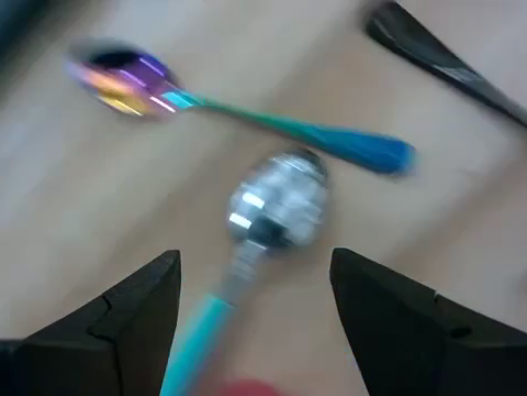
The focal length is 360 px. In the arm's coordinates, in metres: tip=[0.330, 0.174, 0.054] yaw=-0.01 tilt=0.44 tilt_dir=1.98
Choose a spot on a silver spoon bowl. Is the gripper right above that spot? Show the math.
Silver spoon bowl: pixel (281, 204)
Going straight down, the gripper lands at: (270, 248)
Offset right in the picture ≈ 0.006 m
Offset up in the picture ≈ 0.021 m
Picture right, in the arm's axes = (cos(yaw), sin(yaw)) = (cos(-0.01), sin(-0.01)) = (1.000, -0.010)
Picture up, in the arm's axes = (-sin(yaw), cos(yaw)) = (0.010, 1.000)
Move = offset right × picture right + offset up × picture up = 0.006 × (1.000, -0.010) + 0.021 × (0.010, 1.000) = (0.006, 0.021) m
Goal = tip + move = (0.330, 0.174) + (0.006, 0.021) = (0.336, 0.195) m
Distance to move = √(0.006² + 0.021²) = 0.022 m
Lined up (within 0.02 m)? 0.022 ≥ 0.02, so no
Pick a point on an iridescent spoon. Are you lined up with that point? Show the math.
Iridescent spoon: pixel (127, 85)
Going straight down, the gripper lands at: (270, 248)
Offset right in the picture ≈ -0.072 m
Offset up in the picture ≈ 0.083 m
Picture right, in the arm's axes = (cos(yaw), sin(yaw)) = (cos(-0.01), sin(-0.01)) = (1.000, -0.010)
Picture up, in the arm's axes = (-sin(yaw), cos(yaw)) = (0.010, 1.000)
Move = offset right × picture right + offset up × picture up = -0.072 × (1.000, -0.010) + 0.083 × (0.010, 1.000) = (-0.071, 0.084) m
Goal = tip + move = (0.330, 0.174) + (-0.071, 0.084) = (0.259, 0.258) m
Distance to move = √((-0.071)² + 0.084²) = 0.110 m
Lined up (within 0.02 m)? 0.110 ≥ 0.02, so no
